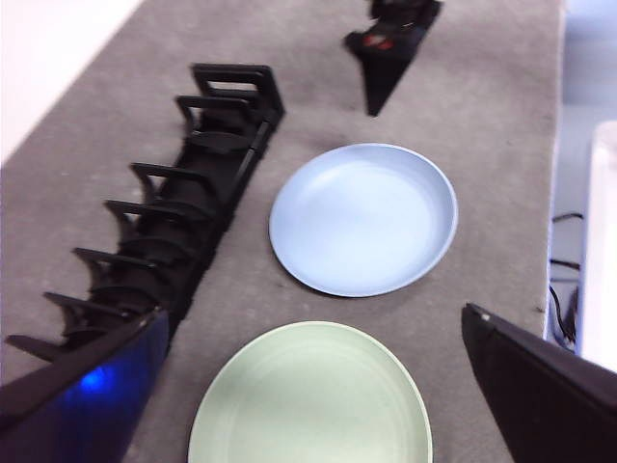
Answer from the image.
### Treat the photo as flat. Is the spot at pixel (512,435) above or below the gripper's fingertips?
below

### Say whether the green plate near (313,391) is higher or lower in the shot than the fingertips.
lower

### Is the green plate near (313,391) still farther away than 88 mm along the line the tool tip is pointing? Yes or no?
yes

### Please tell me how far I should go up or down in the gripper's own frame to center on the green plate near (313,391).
down: 202 mm

